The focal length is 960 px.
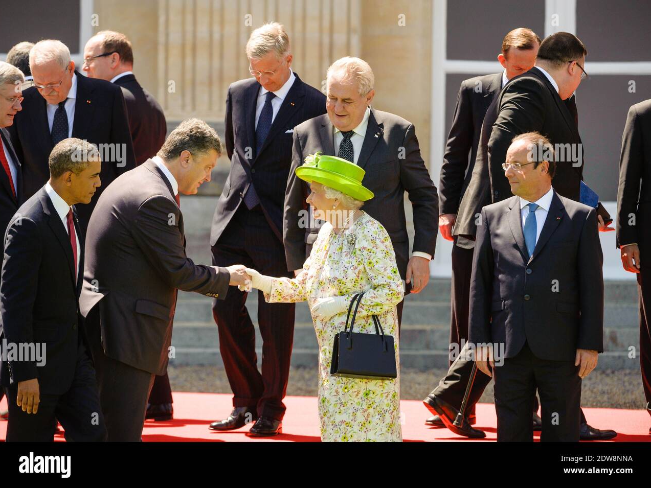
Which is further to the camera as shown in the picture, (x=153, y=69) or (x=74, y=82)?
(x=153, y=69)

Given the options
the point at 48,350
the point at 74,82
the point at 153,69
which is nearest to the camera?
the point at 48,350

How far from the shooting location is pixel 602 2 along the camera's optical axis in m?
9.32

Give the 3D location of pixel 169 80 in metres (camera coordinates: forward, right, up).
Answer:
(8.74, -1.42, 1.48)

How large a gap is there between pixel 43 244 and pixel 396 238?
1783 millimetres

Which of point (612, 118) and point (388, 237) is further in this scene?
point (612, 118)

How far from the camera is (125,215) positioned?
4.15 metres

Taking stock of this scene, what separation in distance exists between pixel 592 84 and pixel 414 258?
17.5ft

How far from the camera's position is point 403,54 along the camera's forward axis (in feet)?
29.6

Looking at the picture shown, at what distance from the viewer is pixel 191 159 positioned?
4.32m

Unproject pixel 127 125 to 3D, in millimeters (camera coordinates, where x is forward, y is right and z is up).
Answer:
(5653, -1163, 697)

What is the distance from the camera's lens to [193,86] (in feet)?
28.6

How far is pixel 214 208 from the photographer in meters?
8.63

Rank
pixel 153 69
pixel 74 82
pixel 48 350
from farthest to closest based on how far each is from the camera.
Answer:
pixel 153 69 > pixel 74 82 > pixel 48 350

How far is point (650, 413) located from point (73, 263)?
11.2 ft

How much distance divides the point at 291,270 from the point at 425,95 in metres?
4.36

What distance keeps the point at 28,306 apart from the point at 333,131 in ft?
6.14

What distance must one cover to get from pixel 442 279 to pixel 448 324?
52cm

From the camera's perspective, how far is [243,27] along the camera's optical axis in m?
8.63

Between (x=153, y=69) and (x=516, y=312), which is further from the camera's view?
(x=153, y=69)

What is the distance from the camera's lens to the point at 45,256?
4.07 m

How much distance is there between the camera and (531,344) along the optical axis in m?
4.32

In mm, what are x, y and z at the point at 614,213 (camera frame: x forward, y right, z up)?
(9382, 2822, 294)
